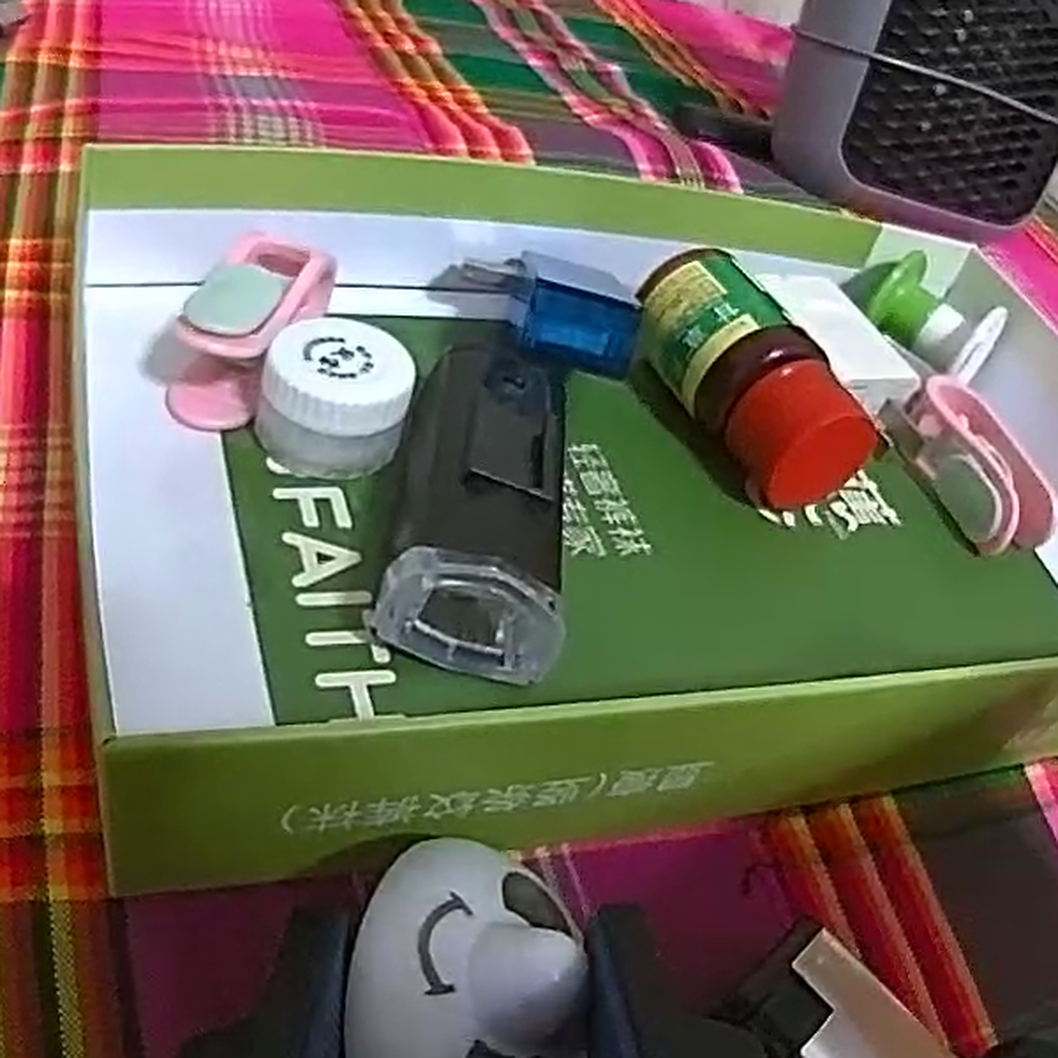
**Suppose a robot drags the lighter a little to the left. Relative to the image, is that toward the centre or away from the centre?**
Toward the centre

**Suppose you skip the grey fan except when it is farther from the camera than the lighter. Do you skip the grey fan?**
No

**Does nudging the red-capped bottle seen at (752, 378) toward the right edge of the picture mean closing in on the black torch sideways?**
No

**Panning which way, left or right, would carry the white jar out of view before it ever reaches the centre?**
Right

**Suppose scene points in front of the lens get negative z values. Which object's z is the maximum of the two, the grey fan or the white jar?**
The white jar

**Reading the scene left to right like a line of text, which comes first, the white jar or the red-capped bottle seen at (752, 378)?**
The white jar

